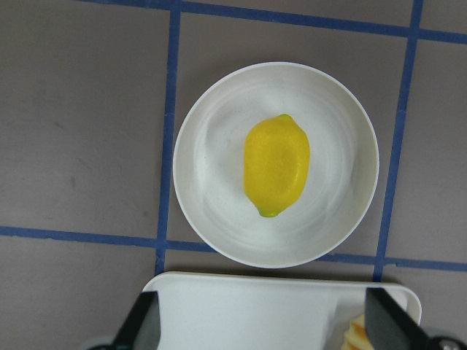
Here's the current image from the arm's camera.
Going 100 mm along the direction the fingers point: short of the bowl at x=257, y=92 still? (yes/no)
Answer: Yes
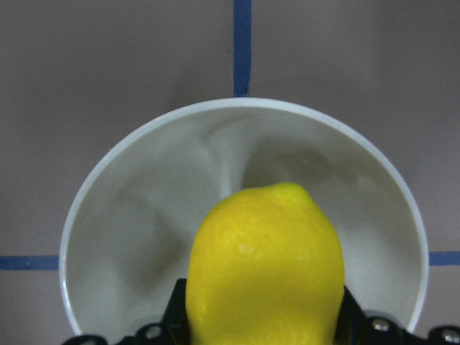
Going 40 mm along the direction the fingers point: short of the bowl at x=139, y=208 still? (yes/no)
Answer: No
